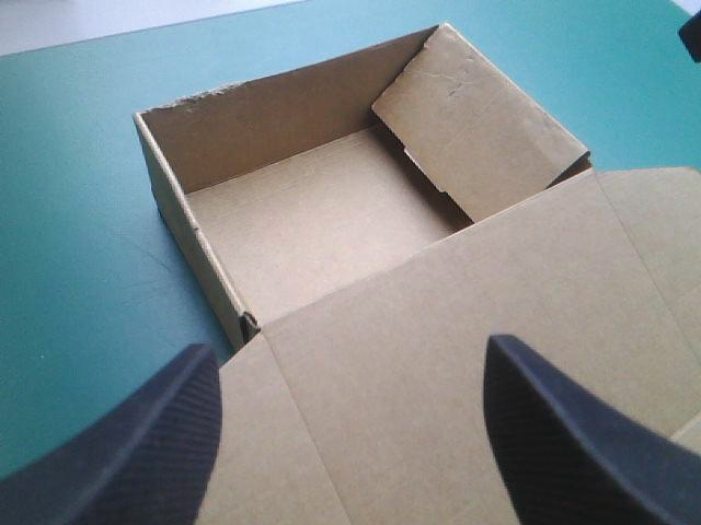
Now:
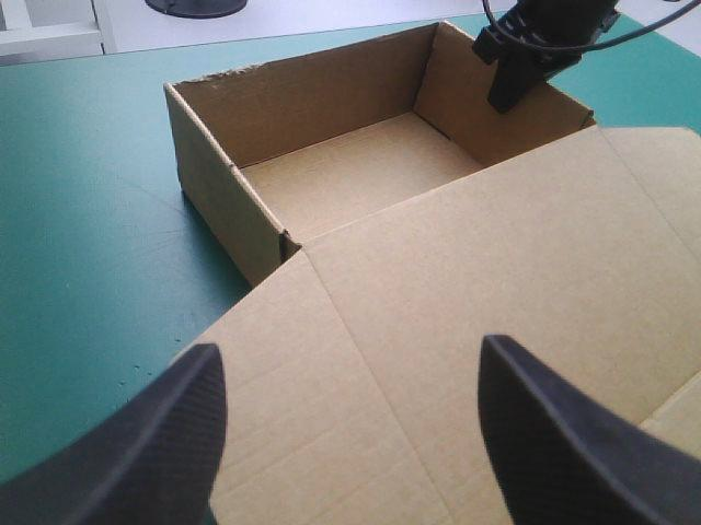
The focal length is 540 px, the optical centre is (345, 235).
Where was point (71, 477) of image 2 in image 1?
on the gripper
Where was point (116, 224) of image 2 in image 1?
[88, 276]
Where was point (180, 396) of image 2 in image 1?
on the gripper
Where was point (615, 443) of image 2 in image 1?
on the gripper
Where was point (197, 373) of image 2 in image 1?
on the gripper
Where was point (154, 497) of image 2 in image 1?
on the gripper
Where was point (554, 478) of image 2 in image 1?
on the gripper
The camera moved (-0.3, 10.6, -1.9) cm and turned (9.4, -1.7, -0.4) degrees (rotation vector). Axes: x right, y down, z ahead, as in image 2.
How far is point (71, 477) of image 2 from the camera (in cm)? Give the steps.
In image 1: it moves with the camera, so can't triangulate
Estimated depth ≈ 7.0 cm
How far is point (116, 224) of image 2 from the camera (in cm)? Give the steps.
In image 1: (88, 276)
Lens distortion: small
Without the rotation = (88, 276) rotated by (-9.4, 1.7, 0.4) degrees = (100, 364)
Shift in y = 364 - 224 = 140 px
Pixels from centre = 364 - 235 = 129 px
Depth = (focal length × move down - pixels from centre × move ahead) / shift = (540 × 10.6 - 129 × (-1.9)) / 140 = (5724 - (-245.1)) / 140 = 5969.1 / 140 = 42.6 cm
